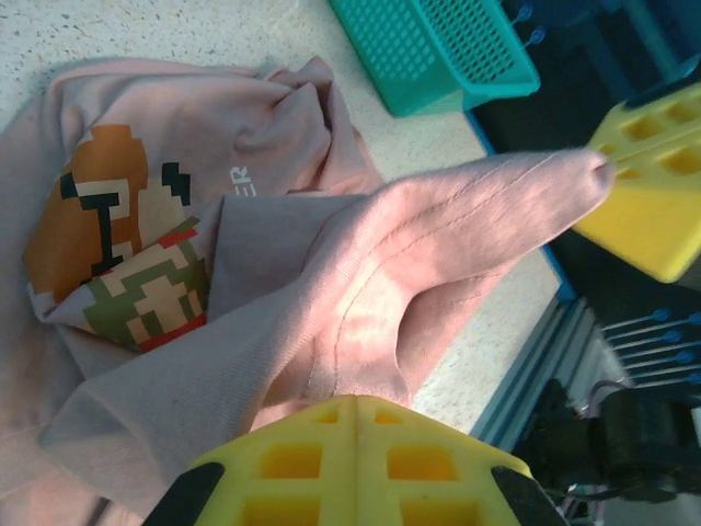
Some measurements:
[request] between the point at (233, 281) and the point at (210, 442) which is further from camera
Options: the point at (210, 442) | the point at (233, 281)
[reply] the point at (233, 281)
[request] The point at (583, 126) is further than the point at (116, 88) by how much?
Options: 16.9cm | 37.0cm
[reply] 37.0cm
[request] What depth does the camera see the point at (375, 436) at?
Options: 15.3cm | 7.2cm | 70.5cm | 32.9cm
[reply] 7.2cm
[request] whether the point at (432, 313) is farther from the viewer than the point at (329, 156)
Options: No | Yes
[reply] No
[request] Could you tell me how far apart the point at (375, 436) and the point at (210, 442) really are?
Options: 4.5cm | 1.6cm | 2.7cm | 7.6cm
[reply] 4.5cm
